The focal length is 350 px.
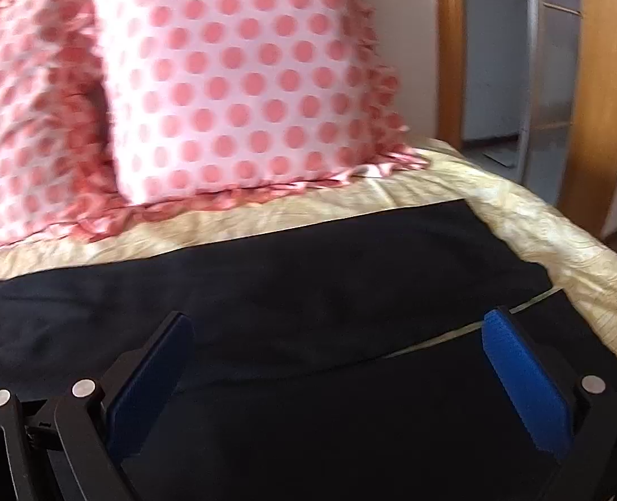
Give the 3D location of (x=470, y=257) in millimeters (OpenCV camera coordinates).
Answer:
(152, 9, 305)

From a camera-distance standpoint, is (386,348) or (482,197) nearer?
(386,348)

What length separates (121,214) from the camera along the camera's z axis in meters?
0.43

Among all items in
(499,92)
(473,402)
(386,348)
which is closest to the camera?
(473,402)

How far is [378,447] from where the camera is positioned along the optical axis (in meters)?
0.18

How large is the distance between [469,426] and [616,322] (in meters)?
0.17

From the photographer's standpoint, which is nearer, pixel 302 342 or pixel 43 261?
pixel 302 342

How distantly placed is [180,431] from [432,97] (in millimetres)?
693

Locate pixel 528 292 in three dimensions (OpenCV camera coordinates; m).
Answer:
(0.182, 0.040, 0.249)

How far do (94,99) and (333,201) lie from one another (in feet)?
1.38

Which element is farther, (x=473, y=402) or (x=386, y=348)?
(x=386, y=348)

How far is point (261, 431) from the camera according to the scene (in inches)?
7.58

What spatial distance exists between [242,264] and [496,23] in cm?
247.5

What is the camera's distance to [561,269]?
27.4 centimetres

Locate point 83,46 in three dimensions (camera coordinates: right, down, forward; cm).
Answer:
(-35.5, -29.3, 38.1)

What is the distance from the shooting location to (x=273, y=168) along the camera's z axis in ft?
1.42

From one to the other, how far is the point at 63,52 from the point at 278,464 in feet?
1.86

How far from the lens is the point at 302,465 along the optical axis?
0.17 m

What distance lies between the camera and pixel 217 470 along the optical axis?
172 millimetres

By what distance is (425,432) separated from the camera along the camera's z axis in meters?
0.18

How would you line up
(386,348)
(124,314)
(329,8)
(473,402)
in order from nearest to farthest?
(473,402) < (386,348) < (124,314) < (329,8)

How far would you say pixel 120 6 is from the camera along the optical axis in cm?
32.5

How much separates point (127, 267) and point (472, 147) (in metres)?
2.55
